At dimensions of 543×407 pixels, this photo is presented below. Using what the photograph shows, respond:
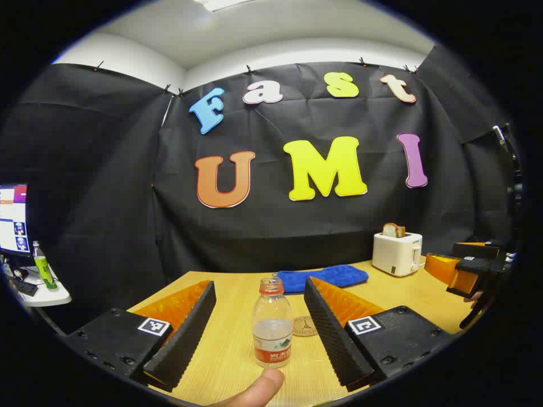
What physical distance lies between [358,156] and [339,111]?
0.916ft

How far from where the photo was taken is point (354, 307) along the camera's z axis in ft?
0.285

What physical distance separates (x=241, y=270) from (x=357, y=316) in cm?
69.9

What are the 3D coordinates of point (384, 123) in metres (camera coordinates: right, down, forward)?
(0.560, -0.447, 0.682)

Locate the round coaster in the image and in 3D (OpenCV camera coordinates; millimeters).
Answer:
(305,326), at (77, 296, 297)

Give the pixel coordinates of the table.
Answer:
(412,288)

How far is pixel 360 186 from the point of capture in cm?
68.2

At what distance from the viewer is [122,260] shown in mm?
526

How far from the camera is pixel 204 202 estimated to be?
2.431ft

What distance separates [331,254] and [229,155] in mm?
656

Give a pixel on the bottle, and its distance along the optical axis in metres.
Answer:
[272, 324], 0.162 metres

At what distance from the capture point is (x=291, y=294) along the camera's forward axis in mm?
475

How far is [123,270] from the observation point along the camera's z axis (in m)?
0.517

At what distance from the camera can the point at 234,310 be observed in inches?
15.22

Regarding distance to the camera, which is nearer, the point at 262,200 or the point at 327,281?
the point at 327,281

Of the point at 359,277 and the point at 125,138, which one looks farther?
the point at 125,138

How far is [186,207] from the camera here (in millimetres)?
738

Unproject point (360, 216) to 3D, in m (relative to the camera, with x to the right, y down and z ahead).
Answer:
(0.363, 0.057, 0.672)

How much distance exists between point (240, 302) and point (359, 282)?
380mm

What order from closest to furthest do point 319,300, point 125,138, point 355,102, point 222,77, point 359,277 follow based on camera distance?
point 319,300 → point 359,277 → point 125,138 → point 355,102 → point 222,77
